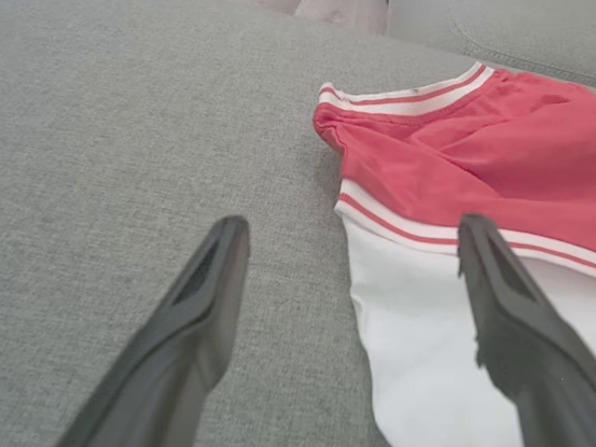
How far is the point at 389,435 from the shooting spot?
6.37 inches

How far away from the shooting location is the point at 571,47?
0.604 m

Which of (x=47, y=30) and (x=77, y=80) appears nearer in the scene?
(x=77, y=80)

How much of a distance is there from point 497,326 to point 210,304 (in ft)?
0.146

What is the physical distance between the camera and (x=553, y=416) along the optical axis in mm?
67

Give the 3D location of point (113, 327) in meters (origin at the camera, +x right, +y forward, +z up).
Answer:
(-0.060, 0.182, -0.034)

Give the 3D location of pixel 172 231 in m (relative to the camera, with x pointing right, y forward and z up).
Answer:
(-0.049, 0.214, -0.003)

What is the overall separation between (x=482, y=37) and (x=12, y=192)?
0.564 metres

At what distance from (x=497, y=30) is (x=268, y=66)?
41.4 centimetres

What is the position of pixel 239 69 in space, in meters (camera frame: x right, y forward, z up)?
(-0.035, 0.322, 0.095)

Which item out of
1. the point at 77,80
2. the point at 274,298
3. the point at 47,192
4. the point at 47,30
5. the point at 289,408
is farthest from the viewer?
the point at 47,30

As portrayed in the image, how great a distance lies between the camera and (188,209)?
0.730 ft

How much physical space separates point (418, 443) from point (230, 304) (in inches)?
3.84

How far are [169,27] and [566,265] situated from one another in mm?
296

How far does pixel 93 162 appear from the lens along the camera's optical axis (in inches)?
9.36

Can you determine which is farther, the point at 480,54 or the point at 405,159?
the point at 480,54

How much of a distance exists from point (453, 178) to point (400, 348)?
0.087 m

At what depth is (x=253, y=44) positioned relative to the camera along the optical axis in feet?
1.176

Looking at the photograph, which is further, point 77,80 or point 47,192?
point 77,80

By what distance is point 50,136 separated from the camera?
24.7cm

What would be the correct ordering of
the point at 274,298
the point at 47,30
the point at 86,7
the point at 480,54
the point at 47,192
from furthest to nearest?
the point at 480,54 → the point at 86,7 → the point at 47,30 → the point at 47,192 → the point at 274,298

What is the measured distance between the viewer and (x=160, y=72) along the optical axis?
1.002 ft

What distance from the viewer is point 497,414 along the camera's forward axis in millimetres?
166
